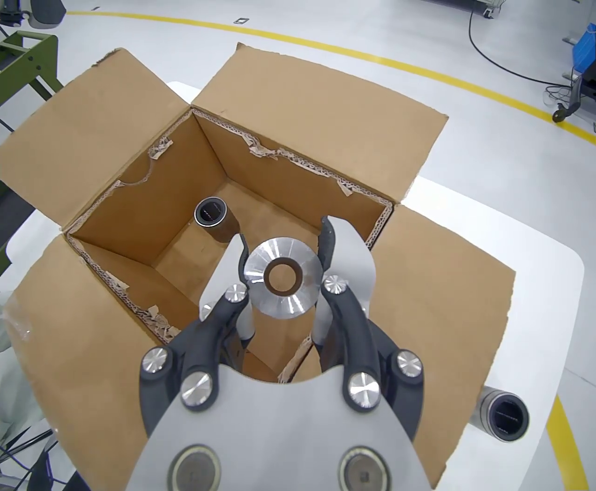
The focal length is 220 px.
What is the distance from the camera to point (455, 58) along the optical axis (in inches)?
58.01

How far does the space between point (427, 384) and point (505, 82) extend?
2.176m

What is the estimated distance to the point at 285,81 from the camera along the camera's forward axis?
10.81 inches

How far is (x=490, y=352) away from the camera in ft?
0.522

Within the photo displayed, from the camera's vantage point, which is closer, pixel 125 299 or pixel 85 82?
pixel 125 299

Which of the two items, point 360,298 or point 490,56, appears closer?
point 360,298

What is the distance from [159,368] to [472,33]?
2.732 meters

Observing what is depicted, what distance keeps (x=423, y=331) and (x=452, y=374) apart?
0.037m

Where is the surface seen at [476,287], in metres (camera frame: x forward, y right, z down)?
(0.179, 0.159, 0.045)

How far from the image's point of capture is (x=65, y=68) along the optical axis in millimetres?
1756

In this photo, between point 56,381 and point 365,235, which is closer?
point 56,381

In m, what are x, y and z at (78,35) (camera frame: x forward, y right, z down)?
(2.035, -2.232, -2.101)

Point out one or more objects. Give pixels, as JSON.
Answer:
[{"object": "silver flanged cylinder", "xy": [283, 279]}]

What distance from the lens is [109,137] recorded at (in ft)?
0.868

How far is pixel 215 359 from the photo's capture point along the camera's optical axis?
68 millimetres

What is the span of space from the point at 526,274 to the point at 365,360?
433mm

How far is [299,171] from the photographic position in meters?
0.265

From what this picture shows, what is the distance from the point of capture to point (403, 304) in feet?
0.589
